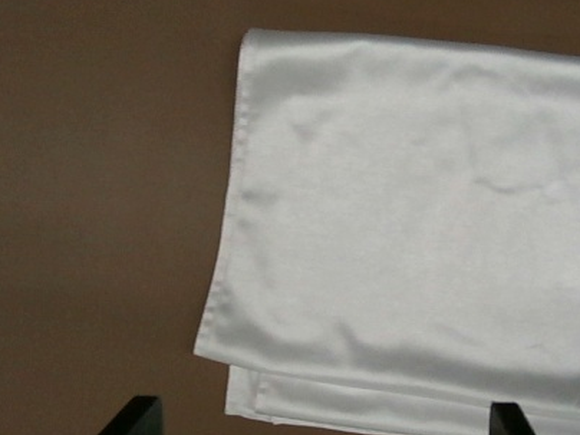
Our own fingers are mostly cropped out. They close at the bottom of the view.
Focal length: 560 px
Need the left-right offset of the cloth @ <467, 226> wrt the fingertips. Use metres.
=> 0.106m to the right, more or less.
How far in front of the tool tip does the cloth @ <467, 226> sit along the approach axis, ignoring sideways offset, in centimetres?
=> I'd say 34.8cm.
